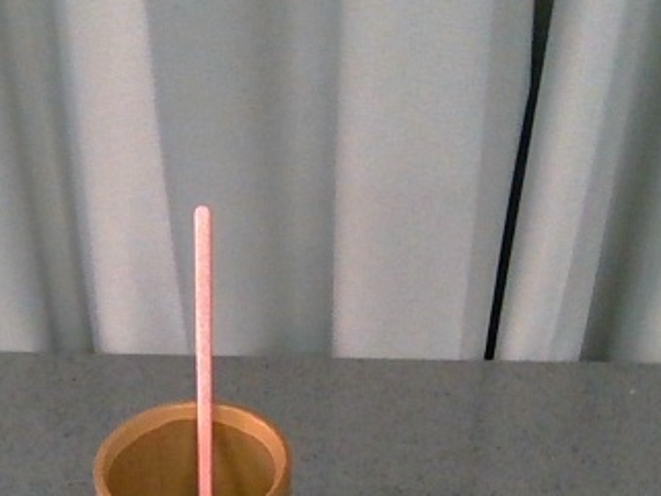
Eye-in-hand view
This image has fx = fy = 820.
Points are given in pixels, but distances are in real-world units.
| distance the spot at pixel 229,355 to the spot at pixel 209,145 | 179 millimetres |
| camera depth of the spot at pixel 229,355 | 657 millimetres |
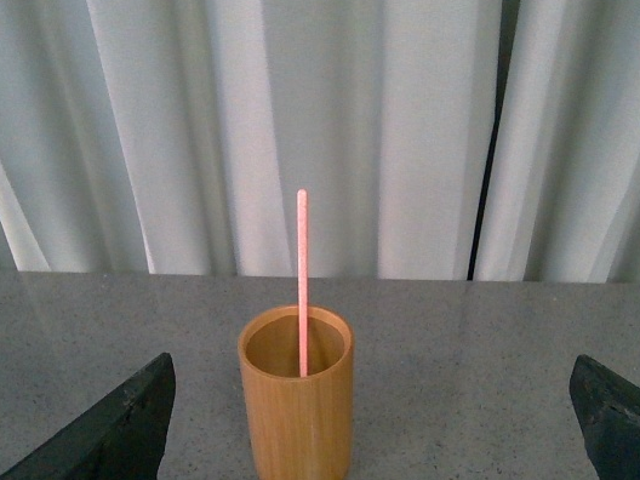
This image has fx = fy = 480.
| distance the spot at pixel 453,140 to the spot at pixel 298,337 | 307 millimetres |
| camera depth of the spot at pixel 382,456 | 396 millimetres |
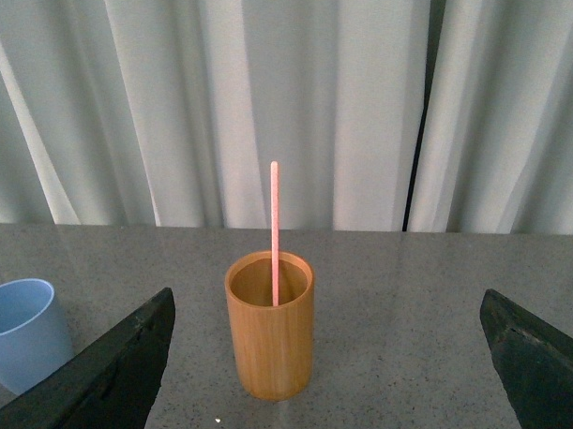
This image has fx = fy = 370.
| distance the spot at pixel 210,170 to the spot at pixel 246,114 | 150 millimetres |
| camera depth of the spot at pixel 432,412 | 354 millimetres |
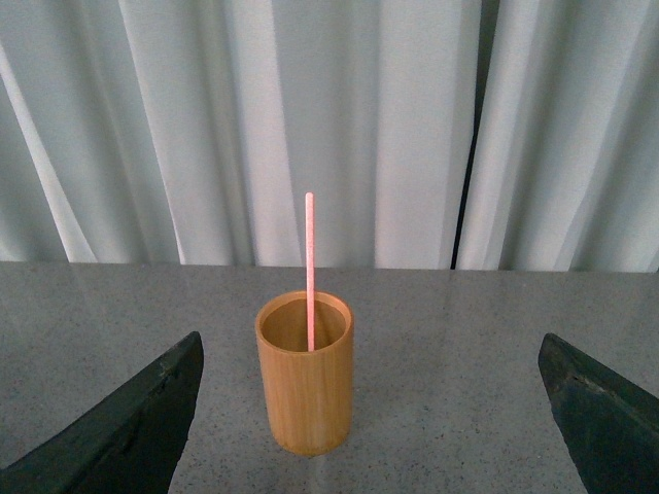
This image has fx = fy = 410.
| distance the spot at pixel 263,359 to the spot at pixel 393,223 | 349 millimetres |
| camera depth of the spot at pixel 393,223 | 615 millimetres |
